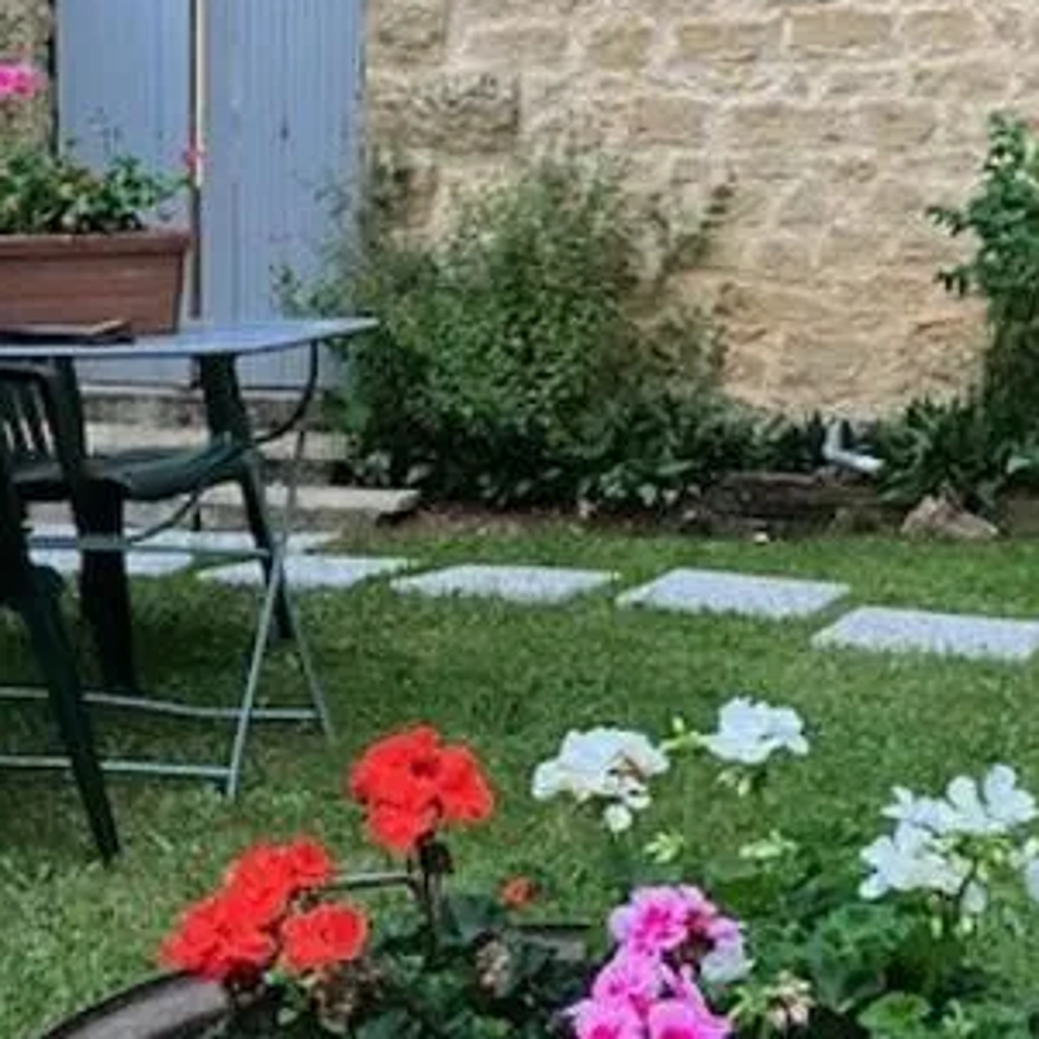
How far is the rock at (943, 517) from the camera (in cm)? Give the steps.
Edge pixels: (901, 523), (999, 533)
Real size ≈ 25.9 cm
Apparent size = √((999 - 901)² + (533 - 523)²) = 99 px
Focal length ≈ 2430 px
Depth = focal length × real size / apparent size = 2430 × 25.9 / 99 = 635.7 cm
